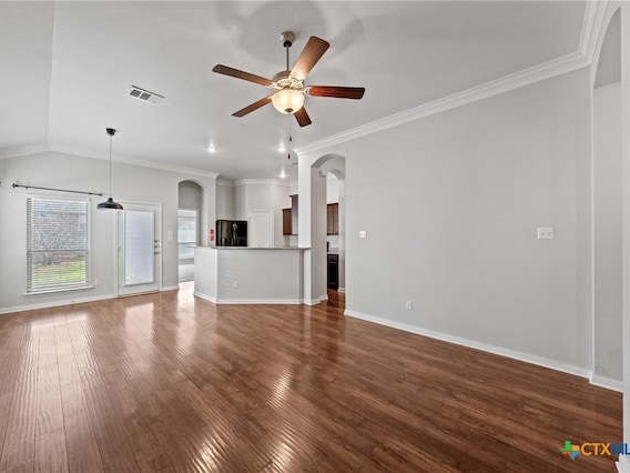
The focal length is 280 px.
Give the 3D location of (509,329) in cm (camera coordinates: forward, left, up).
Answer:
(313, -207, -99)

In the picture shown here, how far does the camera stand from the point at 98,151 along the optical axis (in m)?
5.30

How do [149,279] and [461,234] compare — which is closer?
[461,234]

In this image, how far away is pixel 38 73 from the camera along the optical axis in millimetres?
2595

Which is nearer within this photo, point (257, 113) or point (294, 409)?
point (294, 409)

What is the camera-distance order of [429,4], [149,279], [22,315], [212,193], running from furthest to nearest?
[212,193] > [149,279] > [22,315] > [429,4]

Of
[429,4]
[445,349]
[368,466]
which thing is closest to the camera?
[368,466]

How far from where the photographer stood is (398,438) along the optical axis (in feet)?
6.09

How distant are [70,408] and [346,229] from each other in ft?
12.6

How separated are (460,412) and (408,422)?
17.2 inches

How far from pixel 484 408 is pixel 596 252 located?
5.53 feet

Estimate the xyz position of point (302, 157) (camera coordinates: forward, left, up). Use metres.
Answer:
(5.41, 0.26, 1.52)

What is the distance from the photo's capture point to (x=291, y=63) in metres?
2.69

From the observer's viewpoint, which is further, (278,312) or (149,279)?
(149,279)

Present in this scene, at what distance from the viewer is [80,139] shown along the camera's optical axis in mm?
4607

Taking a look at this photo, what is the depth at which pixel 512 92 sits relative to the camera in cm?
310

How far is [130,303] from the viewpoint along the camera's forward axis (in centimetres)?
523

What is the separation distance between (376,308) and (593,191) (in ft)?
8.83

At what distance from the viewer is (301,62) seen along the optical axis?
6.80 ft

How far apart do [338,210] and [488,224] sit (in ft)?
12.9

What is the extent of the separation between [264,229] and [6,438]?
22.9ft

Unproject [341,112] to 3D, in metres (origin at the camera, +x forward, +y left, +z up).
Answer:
(3.83, -0.34, 1.67)

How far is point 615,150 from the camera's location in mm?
2527
